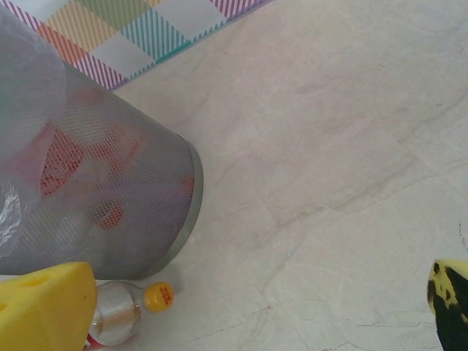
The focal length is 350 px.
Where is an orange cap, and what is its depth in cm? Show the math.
Location: (157, 297)
Opposite edges: (143, 297), (173, 297)
Span in the image = 173 − 143 = 30 px
True span ≈ 3.2 cm
Distance = focal length × true span / span in the image = 350 × 3.2 / 30 = 37.3 cm
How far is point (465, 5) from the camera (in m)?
0.354
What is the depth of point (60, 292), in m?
0.078
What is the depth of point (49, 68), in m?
0.294
